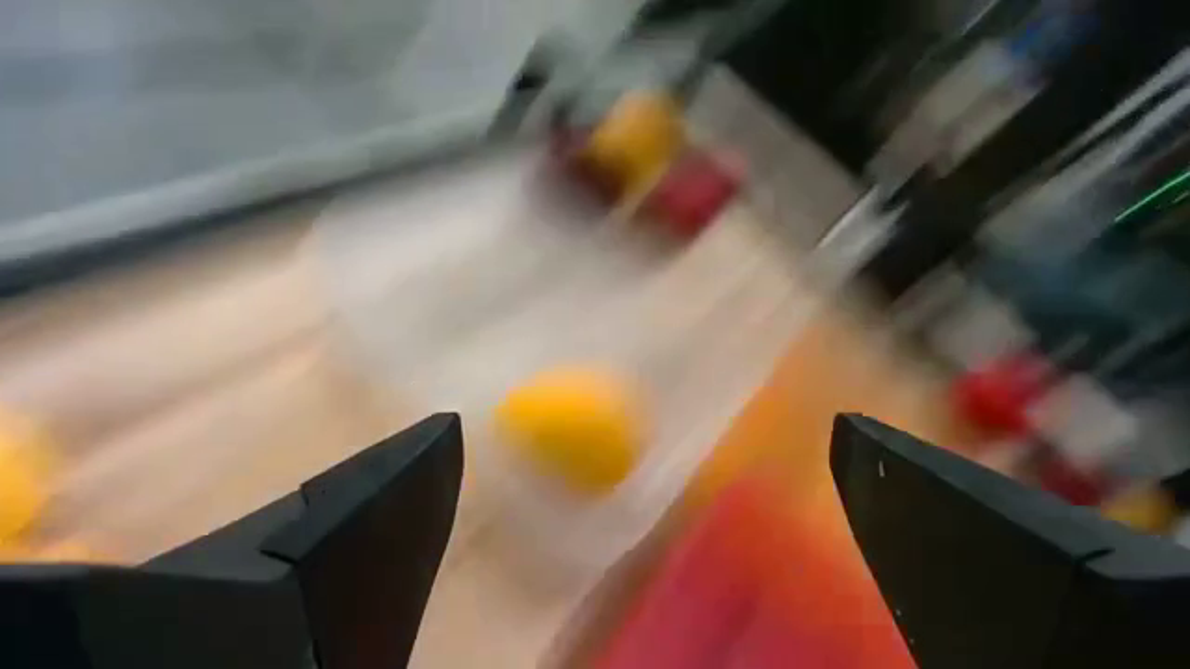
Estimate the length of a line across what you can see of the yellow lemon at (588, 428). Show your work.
Real size ≈ 8.2 cm
Edges: (516, 389), (638, 456)
Apparent size = √((638 − 516)² + (456 − 389)²) = 139 px
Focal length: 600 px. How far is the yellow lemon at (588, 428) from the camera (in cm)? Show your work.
Depth = focal length × real size ÷ apparent size = 600 × 8.2 ÷ 139 = 35.4 cm
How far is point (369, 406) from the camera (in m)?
0.34
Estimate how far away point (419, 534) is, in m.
0.09
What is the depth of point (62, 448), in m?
0.27
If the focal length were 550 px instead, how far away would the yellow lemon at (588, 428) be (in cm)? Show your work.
Depth = focal length × real size ÷ apparent size = 550 × 8.2 ÷ 139 = 32.4 cm
